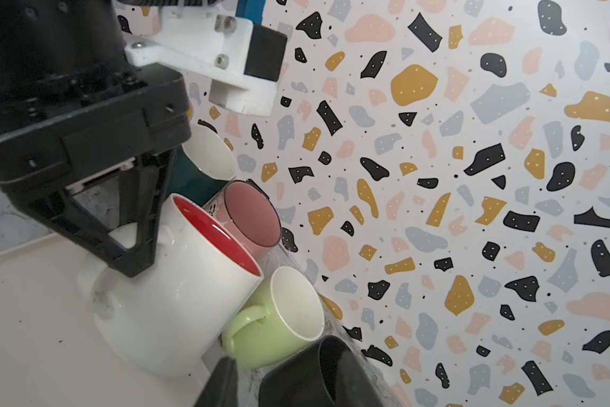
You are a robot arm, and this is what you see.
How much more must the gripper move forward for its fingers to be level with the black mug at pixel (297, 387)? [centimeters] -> 17.6
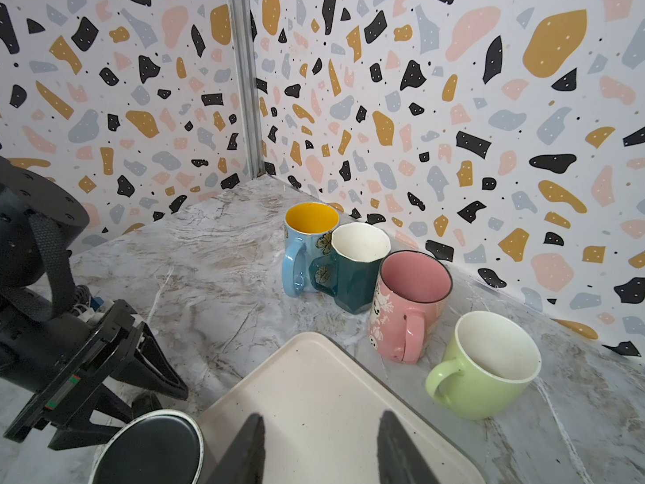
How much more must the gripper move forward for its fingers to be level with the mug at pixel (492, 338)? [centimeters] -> 20.2
